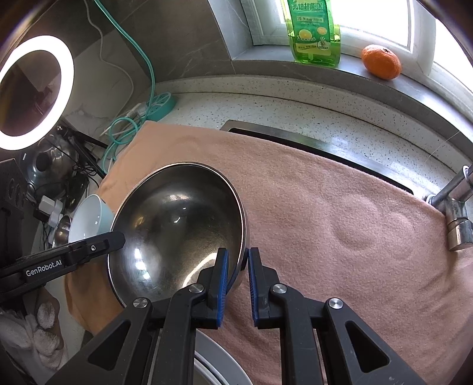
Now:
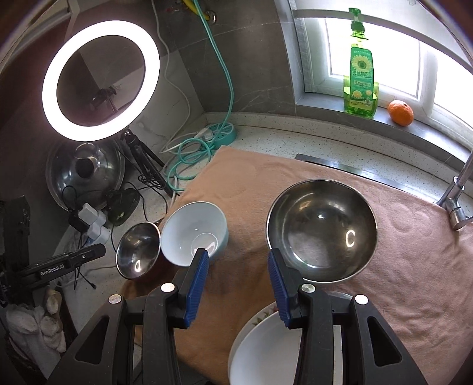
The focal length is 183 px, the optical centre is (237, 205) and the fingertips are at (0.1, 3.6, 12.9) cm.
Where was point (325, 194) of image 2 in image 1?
[187, 183]
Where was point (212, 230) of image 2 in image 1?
[100, 225]
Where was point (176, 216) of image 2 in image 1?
[80, 209]
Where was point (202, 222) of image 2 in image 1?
[99, 216]
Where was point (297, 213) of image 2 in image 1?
[156, 211]
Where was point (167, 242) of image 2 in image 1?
[76, 234]
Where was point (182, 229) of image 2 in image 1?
[87, 222]
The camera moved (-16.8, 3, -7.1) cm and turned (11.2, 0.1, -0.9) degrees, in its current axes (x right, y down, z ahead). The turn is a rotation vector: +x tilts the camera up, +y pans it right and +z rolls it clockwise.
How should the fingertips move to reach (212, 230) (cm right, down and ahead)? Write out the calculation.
Same point in image 1: (100, 225)
Lens distortion: too large to triangulate
Estimated depth: about 28.8 cm
Right of the camera = (x - centre x) * depth / focal length = (212 - 237) * 28.8 / 183 = -3.9 cm
Down from the camera = (y - centre y) * depth / focal length = (230 - 205) * 28.8 / 183 = 3.9 cm
Offset = (right, down, depth) - fingertips = (-3.9, 3.9, 28.8) - (0.1, 3.6, 12.9) = (-4.0, 0.3, 15.9) cm
Between the fingers? no
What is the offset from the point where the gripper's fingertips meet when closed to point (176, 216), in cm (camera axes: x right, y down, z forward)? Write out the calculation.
Same point in image 1: (80, 209)
Lens distortion: too large to triangulate
Estimated depth: about 29.4 cm
Right of the camera: about -10.3 cm
Down from the camera: about 1.7 cm
Offset = (right, down, depth) - fingertips = (-10.3, 1.7, 29.4) - (0.1, 3.6, 12.9) = (-10.4, -1.9, 16.5) cm
Between the fingers? no
